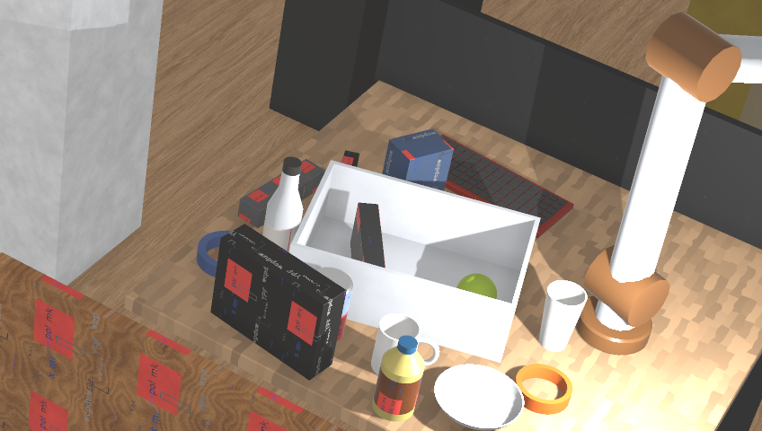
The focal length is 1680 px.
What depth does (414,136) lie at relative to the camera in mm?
2973

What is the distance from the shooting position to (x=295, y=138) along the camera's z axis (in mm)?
4588

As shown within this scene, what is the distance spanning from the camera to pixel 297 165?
8.954 ft

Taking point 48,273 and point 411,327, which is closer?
point 411,327

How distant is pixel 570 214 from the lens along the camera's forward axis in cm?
314.6

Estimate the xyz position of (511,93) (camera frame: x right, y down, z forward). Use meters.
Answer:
(0.254, -0.236, 3.264)

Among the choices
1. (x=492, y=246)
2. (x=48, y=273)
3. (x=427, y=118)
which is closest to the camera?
(x=492, y=246)

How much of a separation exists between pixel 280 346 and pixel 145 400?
390 mm

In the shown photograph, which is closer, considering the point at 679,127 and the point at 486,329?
the point at 679,127

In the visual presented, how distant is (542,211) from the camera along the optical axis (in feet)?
10.200

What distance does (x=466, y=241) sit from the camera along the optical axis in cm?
297.1

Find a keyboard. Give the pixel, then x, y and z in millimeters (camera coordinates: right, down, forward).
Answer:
(501, 187), at (226, -53, 3153)

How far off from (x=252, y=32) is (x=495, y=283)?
2.225m

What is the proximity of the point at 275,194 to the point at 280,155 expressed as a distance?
175.3 centimetres

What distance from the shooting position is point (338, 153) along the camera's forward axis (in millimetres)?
3179

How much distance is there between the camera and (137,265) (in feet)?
13.314

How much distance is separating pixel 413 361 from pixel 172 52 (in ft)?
8.016

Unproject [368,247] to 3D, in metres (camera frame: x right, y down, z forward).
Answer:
(-0.020, 0.053, 2.814)
